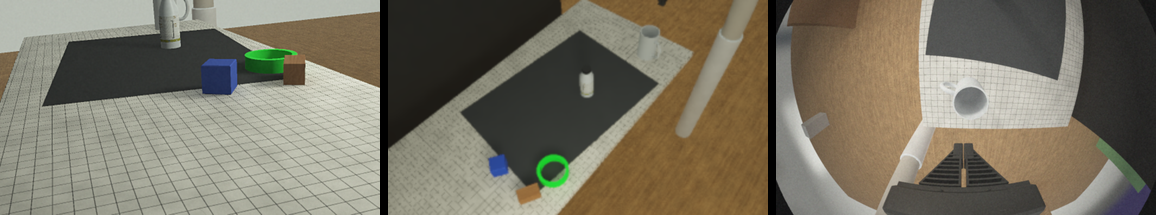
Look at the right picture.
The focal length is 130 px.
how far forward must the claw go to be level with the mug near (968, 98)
21.6 centimetres more.
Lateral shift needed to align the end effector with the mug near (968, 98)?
About 1.3 centimetres to the right, I think.
